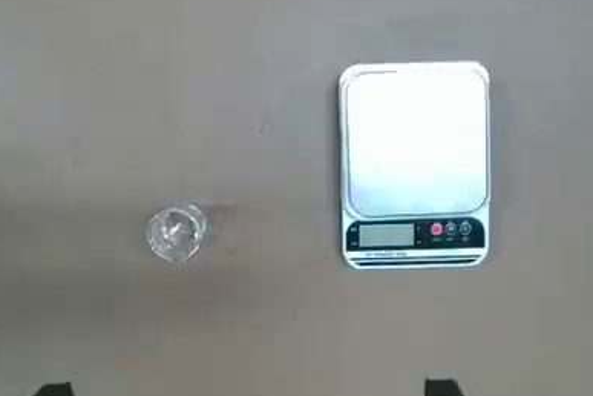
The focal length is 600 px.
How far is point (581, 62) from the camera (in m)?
0.595
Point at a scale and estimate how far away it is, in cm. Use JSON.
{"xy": [412, 166], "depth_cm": 57.4}
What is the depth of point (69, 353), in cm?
63.0
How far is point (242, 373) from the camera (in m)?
0.630
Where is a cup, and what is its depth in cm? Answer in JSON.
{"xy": [175, 234], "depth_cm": 61.7}
